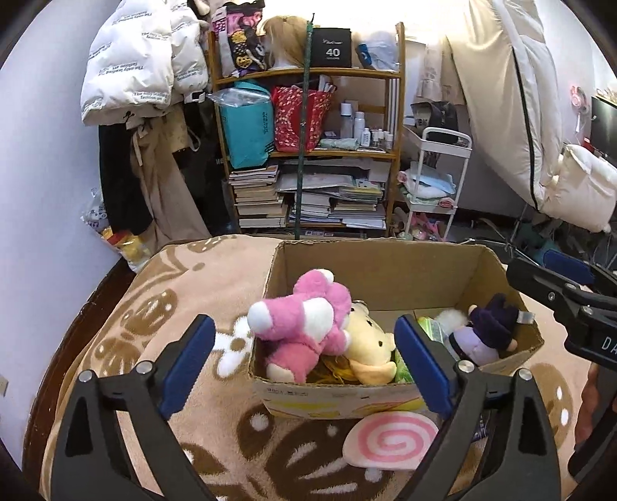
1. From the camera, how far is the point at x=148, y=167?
around 720 mm
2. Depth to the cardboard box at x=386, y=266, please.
around 245 mm
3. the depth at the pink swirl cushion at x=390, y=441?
around 129 mm
